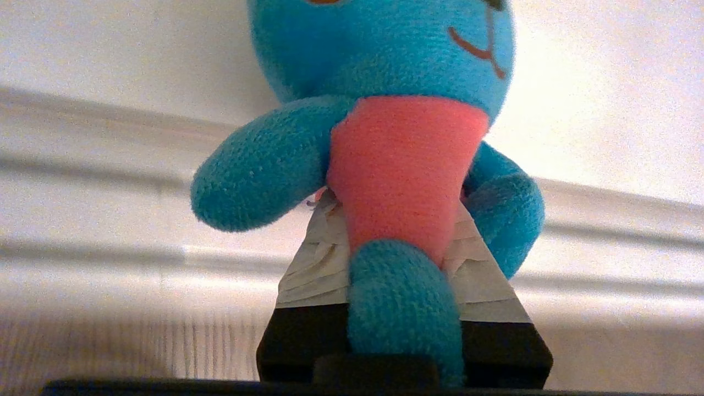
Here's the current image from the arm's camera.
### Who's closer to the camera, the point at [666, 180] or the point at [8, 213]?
the point at [8, 213]

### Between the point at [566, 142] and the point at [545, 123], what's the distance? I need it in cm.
2.7 cm

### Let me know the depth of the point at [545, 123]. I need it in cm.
26.6 cm

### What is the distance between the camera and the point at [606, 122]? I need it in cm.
28.4 cm

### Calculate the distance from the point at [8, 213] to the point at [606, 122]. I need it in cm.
40.5 cm

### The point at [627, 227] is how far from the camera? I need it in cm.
32.1 cm

